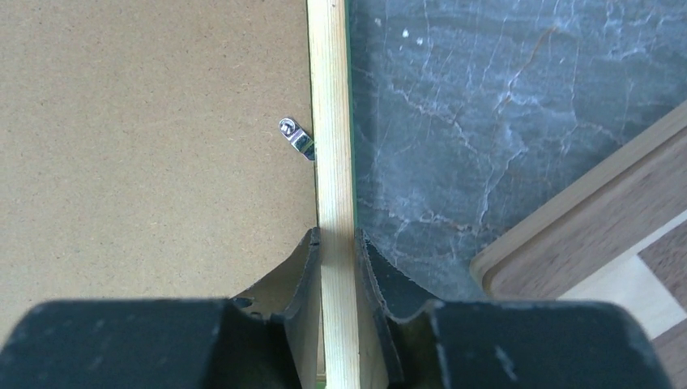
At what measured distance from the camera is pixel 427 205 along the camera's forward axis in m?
0.161

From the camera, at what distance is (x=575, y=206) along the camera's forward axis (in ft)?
0.437

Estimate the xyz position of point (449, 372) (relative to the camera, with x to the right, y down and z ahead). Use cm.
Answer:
(0.9, 1.5, 3.0)

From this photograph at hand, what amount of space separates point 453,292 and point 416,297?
3.76 inches

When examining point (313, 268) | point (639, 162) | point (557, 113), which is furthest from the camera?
point (557, 113)

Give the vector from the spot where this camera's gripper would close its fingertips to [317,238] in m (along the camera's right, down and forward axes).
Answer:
(-0.008, -0.001, -0.020)

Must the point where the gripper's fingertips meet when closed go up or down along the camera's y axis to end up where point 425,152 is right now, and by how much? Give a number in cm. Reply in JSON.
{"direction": "up", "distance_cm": 3.7}

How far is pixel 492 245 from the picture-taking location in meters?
0.156

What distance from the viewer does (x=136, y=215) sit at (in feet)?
0.547

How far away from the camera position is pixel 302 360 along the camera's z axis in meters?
0.067

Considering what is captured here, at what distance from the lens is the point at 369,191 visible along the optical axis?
16.3cm

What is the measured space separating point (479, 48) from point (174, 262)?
0.561ft

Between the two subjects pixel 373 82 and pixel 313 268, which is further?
pixel 373 82

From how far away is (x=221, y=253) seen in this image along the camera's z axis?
0.164 metres

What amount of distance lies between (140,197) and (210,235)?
0.039 metres

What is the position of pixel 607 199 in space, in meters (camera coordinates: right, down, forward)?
(0.098, 0.001, 0.129)

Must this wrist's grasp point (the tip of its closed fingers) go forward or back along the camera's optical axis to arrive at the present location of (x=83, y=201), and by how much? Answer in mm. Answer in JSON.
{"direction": "forward", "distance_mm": 19}

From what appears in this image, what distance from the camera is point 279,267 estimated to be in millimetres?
100

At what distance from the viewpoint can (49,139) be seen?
16.8 cm

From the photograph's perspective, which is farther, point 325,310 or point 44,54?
point 44,54

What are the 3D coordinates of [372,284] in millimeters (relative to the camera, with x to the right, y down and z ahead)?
(8, 22, 87)

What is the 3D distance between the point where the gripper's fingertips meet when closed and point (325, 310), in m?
0.031

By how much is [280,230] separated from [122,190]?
7.9 centimetres

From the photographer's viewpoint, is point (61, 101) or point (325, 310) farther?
point (61, 101)

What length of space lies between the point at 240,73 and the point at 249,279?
96 millimetres

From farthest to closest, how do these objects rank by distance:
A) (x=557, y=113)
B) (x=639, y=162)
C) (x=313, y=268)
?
1. (x=557, y=113)
2. (x=639, y=162)
3. (x=313, y=268)

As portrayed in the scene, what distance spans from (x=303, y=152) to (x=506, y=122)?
0.300 ft
